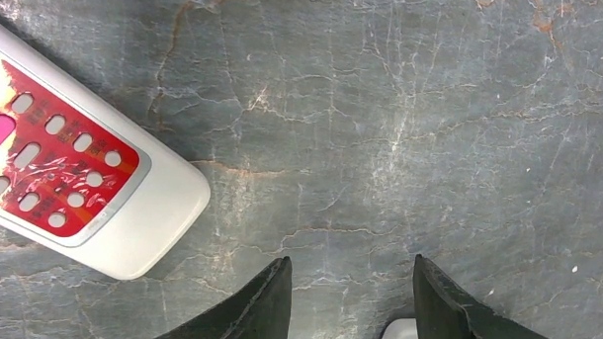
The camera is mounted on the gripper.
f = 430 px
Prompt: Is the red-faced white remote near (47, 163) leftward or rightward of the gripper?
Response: Left

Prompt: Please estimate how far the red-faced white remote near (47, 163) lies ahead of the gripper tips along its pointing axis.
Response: 2.1 centimeters

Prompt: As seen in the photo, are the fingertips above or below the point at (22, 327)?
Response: Above

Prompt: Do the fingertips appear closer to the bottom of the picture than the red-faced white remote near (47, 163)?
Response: Yes

